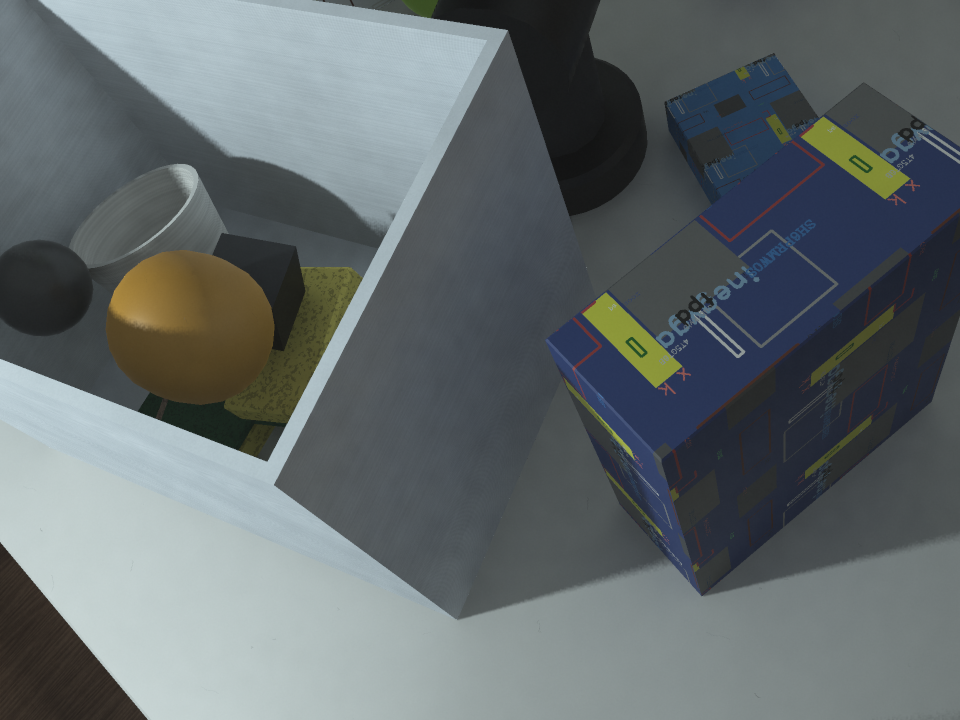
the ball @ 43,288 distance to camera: 50.3 centimeters
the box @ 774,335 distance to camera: 33.8 centimeters
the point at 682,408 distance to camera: 33.6 centimeters
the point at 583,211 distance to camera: 61.0 centimeters
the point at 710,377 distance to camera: 33.8 centimeters
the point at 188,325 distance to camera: 43.5 centimeters
